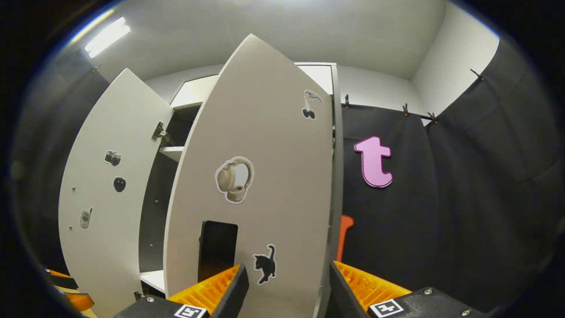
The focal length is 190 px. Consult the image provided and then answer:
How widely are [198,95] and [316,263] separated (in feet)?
1.87

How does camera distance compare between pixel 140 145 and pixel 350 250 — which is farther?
pixel 350 250

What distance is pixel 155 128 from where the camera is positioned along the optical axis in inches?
16.99

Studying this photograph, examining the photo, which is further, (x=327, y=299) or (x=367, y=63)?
(x=367, y=63)

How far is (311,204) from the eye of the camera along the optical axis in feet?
0.84

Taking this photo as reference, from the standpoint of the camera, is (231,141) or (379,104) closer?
(231,141)

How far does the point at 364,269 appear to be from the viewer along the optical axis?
0.55 m

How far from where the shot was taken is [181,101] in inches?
19.56

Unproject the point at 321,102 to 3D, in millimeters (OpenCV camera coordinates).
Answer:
(77, -132, 351)

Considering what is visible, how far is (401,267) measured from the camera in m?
0.50

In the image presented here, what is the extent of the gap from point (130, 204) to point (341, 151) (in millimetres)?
524

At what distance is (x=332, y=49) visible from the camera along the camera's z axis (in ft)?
4.85

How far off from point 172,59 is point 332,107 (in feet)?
8.11

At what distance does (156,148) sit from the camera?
44.5cm

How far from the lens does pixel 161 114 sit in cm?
44.8

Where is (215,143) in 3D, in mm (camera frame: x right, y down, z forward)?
(-67, -19, 179)

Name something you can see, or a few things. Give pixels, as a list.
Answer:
- black handle (217, 249)

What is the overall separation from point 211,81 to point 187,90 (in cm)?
9.2
